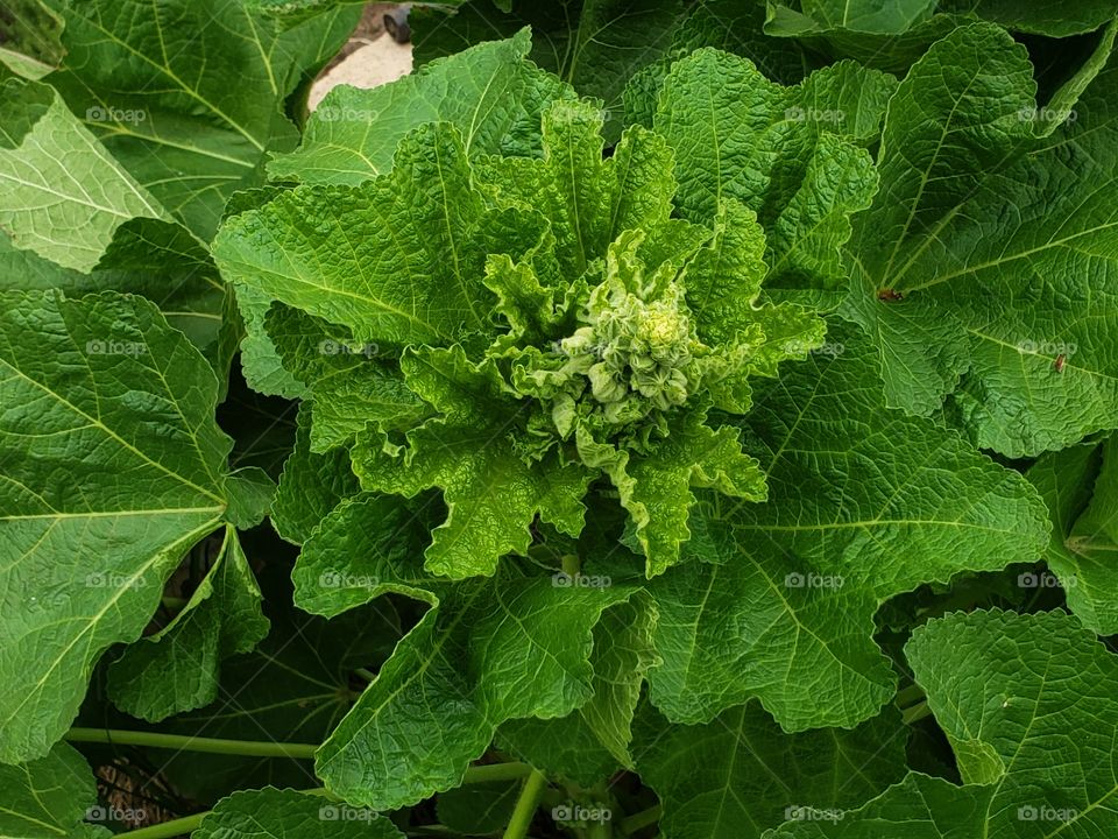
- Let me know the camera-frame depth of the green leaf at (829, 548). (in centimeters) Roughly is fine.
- 92 cm
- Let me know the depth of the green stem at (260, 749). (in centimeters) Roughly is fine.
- 115 cm
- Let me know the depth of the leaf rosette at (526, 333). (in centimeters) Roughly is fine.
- 84 cm
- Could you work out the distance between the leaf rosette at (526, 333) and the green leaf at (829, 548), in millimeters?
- 195 mm
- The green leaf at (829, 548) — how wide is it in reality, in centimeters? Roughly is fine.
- 19 cm
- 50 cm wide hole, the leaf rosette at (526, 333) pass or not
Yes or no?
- yes
